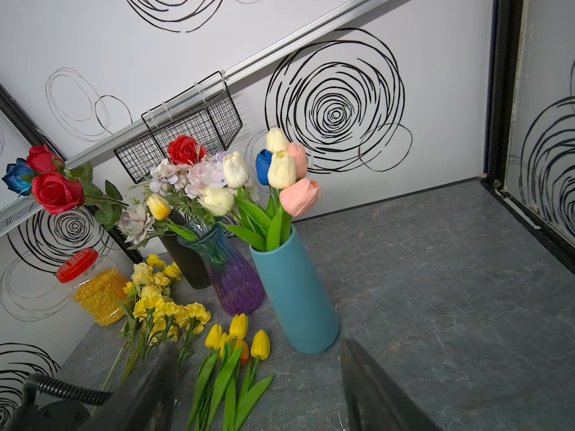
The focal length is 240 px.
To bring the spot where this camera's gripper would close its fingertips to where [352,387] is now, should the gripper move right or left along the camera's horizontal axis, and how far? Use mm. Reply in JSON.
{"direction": "right", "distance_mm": 33}

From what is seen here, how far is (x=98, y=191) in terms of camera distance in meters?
0.435

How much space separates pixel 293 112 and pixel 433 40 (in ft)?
1.004

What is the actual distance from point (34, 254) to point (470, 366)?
105.8 cm

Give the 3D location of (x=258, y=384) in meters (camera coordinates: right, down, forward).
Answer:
(-0.051, 0.266, 0.404)

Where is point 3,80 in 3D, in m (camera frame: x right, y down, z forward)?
(-0.854, -0.378, 0.620)

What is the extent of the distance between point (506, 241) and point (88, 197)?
0.739 m

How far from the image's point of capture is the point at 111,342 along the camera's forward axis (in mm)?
610

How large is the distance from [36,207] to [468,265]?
1074 millimetres

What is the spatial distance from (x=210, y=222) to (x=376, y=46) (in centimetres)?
48.6

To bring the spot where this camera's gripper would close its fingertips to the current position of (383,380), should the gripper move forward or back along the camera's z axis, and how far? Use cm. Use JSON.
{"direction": "back", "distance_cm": 2.0}

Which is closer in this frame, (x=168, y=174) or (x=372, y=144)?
(x=168, y=174)

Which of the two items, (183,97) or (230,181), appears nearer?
(230,181)

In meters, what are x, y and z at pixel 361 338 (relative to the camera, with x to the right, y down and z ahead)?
(0.120, 0.192, 0.423)

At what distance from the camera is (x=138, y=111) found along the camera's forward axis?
2.121 ft

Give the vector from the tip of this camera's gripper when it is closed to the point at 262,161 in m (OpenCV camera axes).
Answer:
(-0.023, -0.115, 0.213)

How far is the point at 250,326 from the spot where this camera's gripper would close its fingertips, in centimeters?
45.7

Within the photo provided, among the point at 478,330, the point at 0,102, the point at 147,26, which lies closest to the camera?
the point at 478,330

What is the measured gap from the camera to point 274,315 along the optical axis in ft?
1.692

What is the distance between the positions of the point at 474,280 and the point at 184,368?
56.0 cm

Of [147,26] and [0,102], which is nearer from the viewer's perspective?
[147,26]

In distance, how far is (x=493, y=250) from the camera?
473 mm

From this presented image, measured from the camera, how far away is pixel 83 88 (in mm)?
622

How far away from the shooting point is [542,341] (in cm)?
35.3

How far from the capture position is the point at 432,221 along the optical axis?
57.1 centimetres

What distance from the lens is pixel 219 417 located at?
15.45 inches

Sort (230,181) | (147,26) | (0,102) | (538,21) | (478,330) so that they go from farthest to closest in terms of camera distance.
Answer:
1. (0,102)
2. (147,26)
3. (538,21)
4. (478,330)
5. (230,181)
